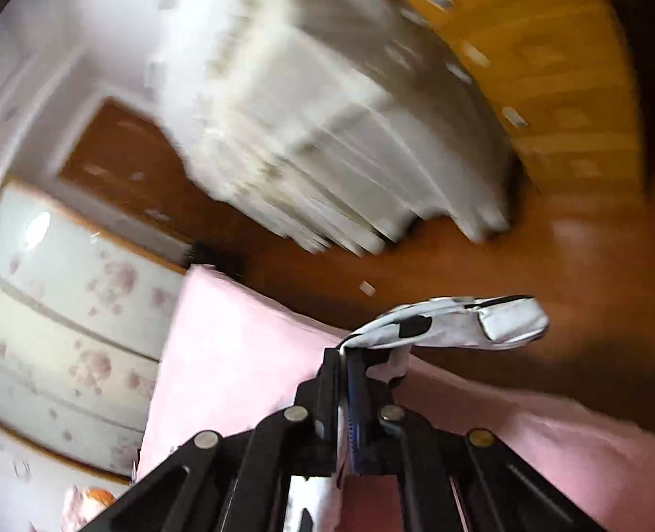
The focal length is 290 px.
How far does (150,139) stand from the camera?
2.202m

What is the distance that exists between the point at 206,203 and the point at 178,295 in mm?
968

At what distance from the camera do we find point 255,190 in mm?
1180

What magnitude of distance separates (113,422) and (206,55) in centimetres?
268.3

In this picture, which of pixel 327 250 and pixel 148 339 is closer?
pixel 327 250

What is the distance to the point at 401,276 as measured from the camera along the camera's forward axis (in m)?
0.965

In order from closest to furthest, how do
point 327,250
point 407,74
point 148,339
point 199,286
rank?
1. point 407,74
2. point 199,286
3. point 327,250
4. point 148,339

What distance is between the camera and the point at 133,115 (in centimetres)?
205.6

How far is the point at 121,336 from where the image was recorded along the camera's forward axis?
1817 mm

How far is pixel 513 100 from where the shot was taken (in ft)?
1.272

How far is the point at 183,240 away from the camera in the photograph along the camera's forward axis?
8.158 ft

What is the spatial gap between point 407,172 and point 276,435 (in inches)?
26.81

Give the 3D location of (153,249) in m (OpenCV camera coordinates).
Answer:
(-1.564, -0.158, 2.266)

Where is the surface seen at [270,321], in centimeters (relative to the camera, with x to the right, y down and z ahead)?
(-8.4, 8.1, 41.4)

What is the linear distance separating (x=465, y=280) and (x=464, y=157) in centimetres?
35.4

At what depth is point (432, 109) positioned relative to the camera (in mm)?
490

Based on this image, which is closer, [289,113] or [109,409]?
[289,113]

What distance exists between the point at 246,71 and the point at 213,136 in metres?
0.490

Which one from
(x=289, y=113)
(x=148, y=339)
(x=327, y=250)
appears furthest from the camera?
(x=148, y=339)

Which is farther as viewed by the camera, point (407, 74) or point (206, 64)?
point (206, 64)

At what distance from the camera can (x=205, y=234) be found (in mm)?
2603

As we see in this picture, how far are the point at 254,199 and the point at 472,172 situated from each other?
98.3cm

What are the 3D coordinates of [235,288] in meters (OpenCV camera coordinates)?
(-0.203, 0.049, 0.615)
